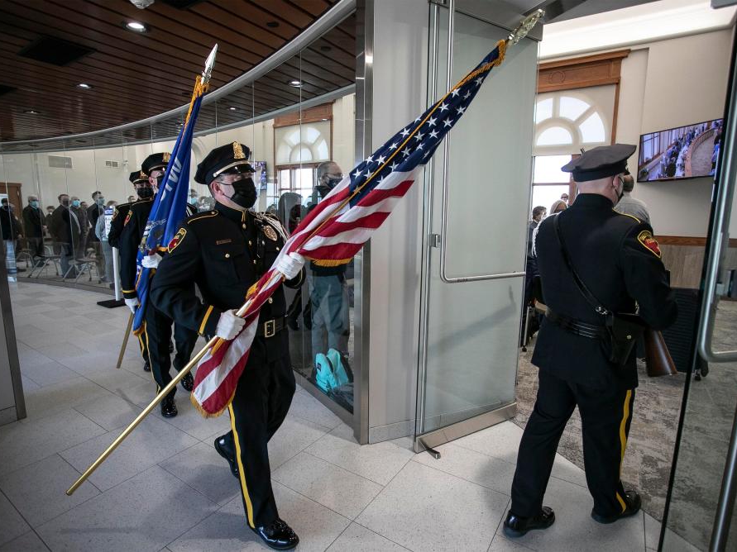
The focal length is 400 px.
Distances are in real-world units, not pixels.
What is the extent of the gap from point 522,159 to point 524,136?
0.50ft

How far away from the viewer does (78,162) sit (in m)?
7.63

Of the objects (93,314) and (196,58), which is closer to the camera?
(196,58)

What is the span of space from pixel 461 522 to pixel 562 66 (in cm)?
786

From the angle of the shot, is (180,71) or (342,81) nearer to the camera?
(342,81)

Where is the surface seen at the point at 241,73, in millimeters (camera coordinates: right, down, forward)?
(-1351, -2162, 4305)

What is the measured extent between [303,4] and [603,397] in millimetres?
3024

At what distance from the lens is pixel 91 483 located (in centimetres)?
212

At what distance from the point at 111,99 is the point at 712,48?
8.79 metres

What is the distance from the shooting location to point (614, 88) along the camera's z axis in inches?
271

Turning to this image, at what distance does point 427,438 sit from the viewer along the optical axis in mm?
2489

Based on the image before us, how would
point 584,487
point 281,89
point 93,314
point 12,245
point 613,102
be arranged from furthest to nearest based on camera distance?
point 12,245 > point 613,102 > point 93,314 > point 281,89 > point 584,487

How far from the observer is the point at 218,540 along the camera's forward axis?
1762 mm

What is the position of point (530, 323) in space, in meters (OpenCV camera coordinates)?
(1.91, 0.56, 4.70)

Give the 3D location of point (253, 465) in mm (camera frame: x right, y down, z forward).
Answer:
(-470, 779, 1659)

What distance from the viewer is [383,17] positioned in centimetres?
220

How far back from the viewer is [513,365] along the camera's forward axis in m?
2.92

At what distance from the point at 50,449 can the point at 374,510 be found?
1.99 m

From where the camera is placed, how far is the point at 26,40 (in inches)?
143

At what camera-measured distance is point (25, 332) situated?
4785 mm

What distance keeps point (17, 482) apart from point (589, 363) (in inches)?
113

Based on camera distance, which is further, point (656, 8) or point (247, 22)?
point (656, 8)

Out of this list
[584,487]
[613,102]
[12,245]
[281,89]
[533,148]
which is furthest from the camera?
[12,245]
